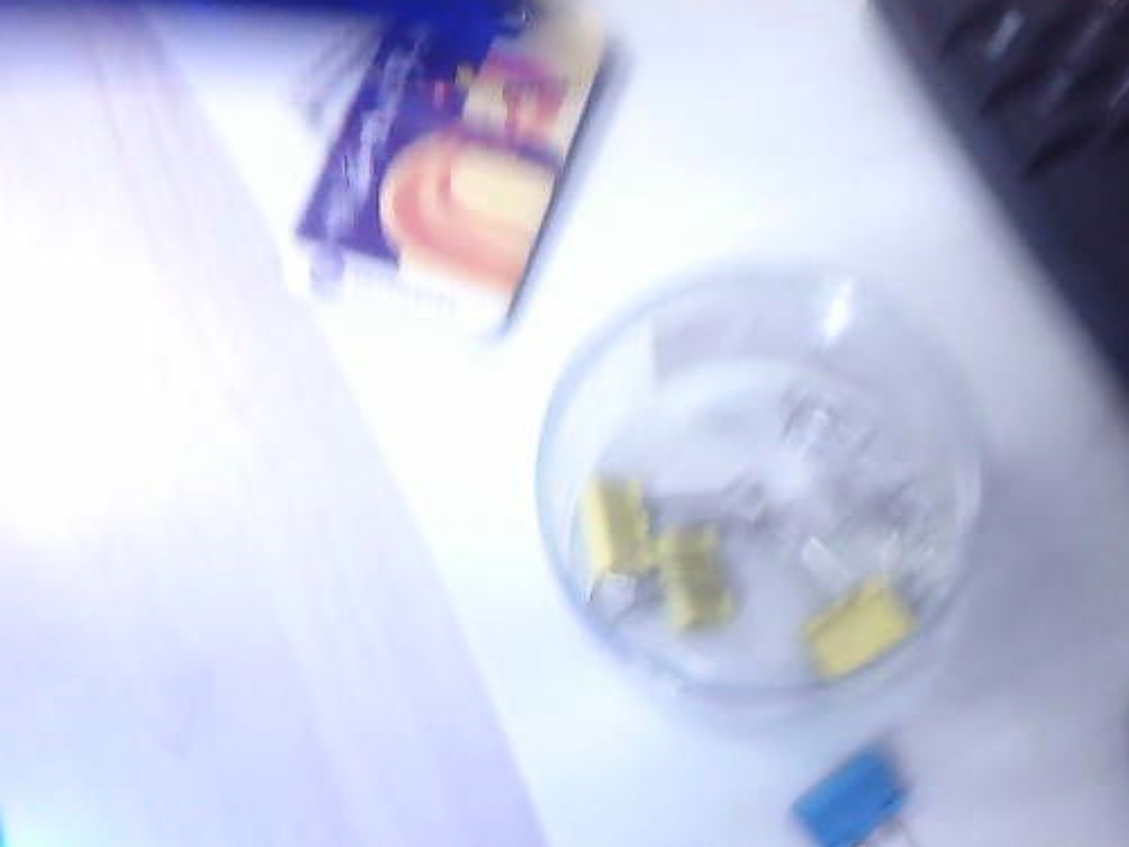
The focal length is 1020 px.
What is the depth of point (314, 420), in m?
0.353
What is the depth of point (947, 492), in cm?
28.6
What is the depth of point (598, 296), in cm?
30.4
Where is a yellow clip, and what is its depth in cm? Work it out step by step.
Pixel: (868, 620)
Opposite edges: (815, 658), (903, 599)
Size in pixels = √((903 − 815)² + (658 − 599)²) = 106 px
Actual size ≈ 2.9 cm
Depth = focal length × actual size / size in pixels = 1020 × 2.9 / 106 = 27.9 cm
